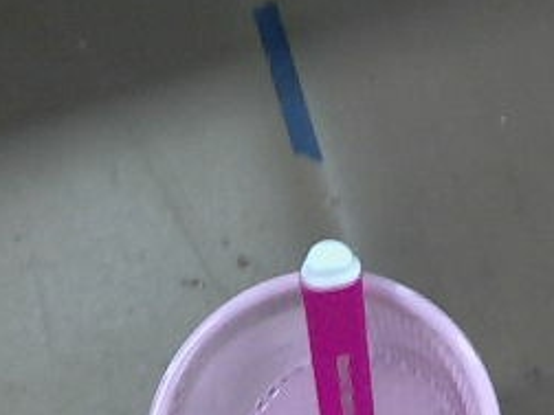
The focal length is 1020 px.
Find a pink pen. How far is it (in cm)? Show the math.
Location: (333, 277)
Opposite edges: (316, 385), (369, 380)
Size in the image = sqrt((369 - 316)**2 + (385 - 380)**2) = 53 px
True size ~ 1.4 cm
Depth = focal length * true size / size in the image = 1020 * 1.4 / 53 = 26.9 cm
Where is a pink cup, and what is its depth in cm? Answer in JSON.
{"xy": [234, 398], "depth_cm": 31.2}
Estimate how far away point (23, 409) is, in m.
0.35
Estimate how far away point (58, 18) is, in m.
0.41
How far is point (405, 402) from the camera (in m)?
0.34
